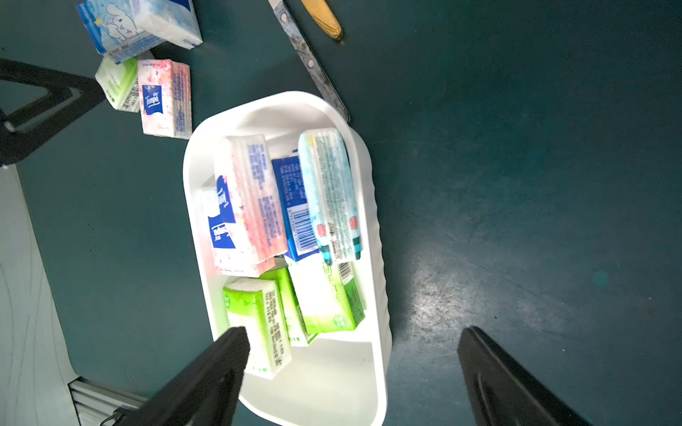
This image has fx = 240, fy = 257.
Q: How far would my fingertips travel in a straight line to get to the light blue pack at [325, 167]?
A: 87mm
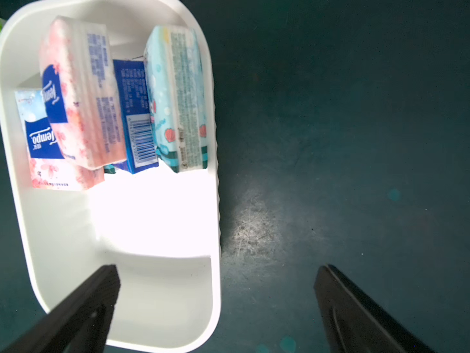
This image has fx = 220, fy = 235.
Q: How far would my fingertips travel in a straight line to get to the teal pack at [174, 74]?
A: 100mm
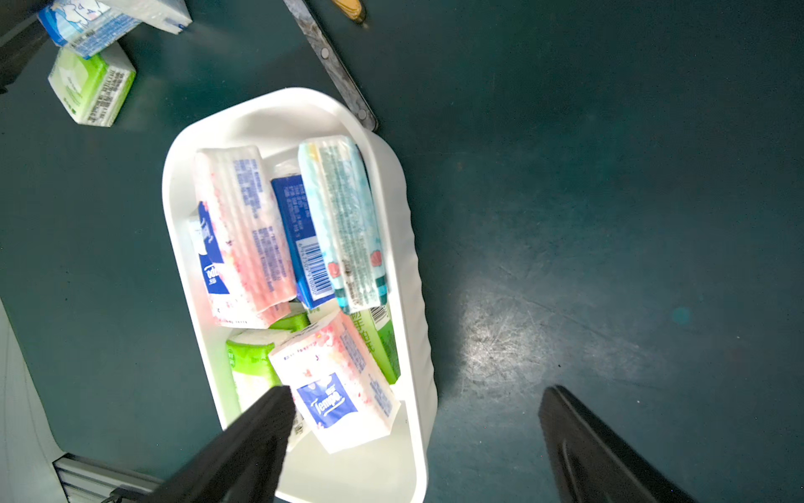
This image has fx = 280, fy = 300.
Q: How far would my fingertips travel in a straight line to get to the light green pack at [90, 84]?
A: 390mm
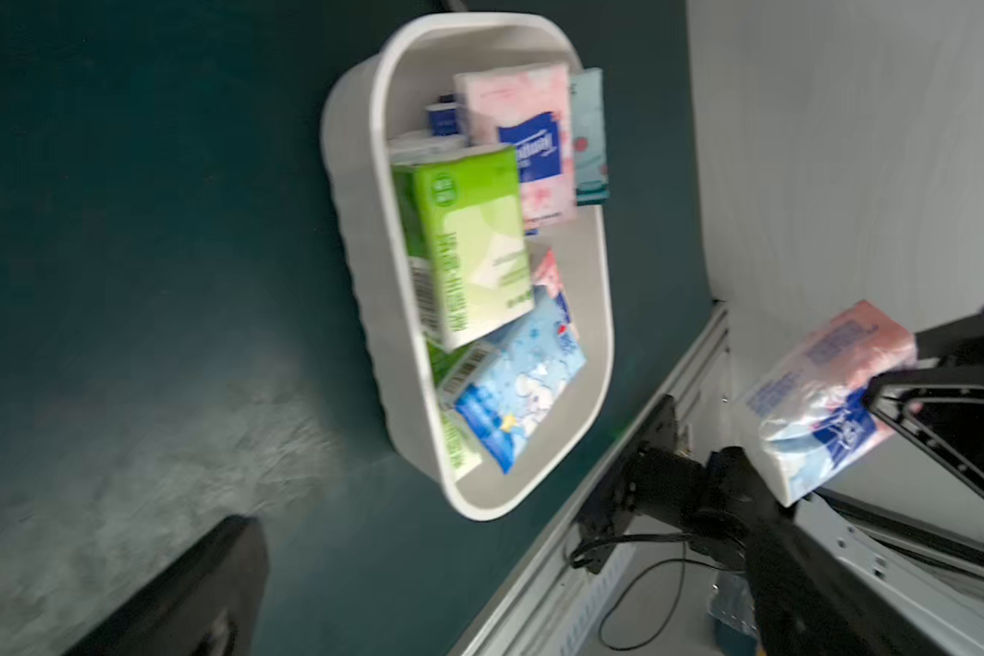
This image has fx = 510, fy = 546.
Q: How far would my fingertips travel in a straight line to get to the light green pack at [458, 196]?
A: 135mm
